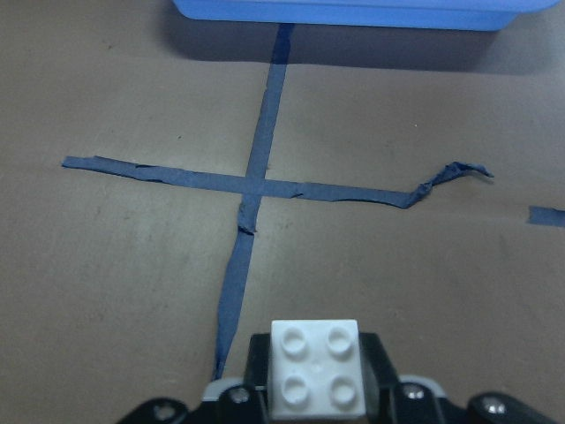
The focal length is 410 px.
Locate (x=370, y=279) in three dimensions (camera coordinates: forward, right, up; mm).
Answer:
(182, 38, -29)

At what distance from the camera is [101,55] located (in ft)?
0.842

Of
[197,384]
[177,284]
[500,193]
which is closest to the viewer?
[197,384]

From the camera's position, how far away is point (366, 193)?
8.03 inches

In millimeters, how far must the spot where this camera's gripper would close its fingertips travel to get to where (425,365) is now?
44

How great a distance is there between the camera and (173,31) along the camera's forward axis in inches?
10.50

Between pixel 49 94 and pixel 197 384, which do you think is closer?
pixel 197 384

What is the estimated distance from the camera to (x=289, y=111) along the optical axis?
0.232m

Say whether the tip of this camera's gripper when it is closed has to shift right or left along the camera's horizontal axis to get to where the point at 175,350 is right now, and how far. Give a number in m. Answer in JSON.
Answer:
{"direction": "left", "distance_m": 0.056}

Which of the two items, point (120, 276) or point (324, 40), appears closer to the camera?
point (120, 276)

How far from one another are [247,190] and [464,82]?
0.147m

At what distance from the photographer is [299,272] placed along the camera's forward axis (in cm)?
18.3

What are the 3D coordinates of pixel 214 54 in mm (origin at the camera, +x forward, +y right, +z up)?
(255, -43, 99)

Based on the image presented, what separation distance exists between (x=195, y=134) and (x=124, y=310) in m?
0.100

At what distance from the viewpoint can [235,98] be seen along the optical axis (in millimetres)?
237

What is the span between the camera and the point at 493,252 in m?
0.188

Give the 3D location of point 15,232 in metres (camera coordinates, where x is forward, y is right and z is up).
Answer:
(0.193, -0.127, -0.009)

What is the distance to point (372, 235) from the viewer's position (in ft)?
0.632

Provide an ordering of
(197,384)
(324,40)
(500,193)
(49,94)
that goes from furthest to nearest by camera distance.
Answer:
1. (324,40)
2. (49,94)
3. (500,193)
4. (197,384)

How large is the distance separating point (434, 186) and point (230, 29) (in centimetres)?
16.5

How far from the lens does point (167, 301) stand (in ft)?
0.580

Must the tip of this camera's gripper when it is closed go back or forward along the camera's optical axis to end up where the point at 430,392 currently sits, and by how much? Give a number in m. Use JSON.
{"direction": "back", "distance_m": 0.046}

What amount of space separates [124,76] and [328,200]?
0.147 metres

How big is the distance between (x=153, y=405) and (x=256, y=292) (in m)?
0.074

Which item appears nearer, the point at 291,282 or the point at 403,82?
the point at 291,282

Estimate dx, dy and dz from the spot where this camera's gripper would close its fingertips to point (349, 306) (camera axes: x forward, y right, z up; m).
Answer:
(0.015, 0.016, 0.018)

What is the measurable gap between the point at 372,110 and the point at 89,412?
0.649ft
